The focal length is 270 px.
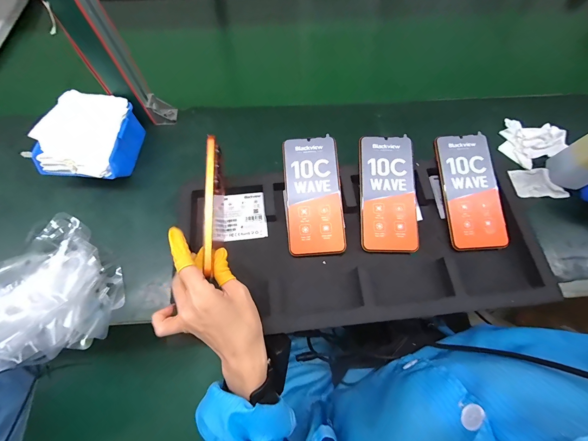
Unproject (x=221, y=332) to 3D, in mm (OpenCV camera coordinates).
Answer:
(-71, 110, 262)

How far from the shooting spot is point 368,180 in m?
0.386

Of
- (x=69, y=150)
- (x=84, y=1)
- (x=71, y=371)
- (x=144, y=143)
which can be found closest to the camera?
(x=84, y=1)

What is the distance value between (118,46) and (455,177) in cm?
52.4

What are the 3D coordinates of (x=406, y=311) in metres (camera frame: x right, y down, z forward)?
(0.138, 0.112, 0.328)

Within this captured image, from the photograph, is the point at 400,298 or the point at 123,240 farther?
the point at 123,240

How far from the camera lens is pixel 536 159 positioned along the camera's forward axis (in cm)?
47.0

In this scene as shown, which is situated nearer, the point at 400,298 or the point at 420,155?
the point at 400,298

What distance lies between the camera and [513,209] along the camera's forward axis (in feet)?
1.221

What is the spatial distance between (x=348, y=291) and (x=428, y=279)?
0.107 m

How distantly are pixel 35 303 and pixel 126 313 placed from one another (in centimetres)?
11.5

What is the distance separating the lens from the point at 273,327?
1.036ft

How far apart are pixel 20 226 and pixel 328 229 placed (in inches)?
19.26

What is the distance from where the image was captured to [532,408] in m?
0.201

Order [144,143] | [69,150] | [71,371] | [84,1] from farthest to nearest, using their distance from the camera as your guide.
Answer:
[71,371], [144,143], [69,150], [84,1]

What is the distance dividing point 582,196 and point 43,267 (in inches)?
32.90

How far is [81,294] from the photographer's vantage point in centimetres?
36.8

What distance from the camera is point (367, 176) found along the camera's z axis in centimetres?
38.7

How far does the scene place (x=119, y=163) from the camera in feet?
1.394

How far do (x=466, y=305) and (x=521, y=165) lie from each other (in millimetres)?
308

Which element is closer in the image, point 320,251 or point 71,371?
point 320,251

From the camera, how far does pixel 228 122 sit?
19.48 inches

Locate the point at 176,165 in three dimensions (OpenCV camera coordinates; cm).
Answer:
(-20.6, -9.7, 46.8)
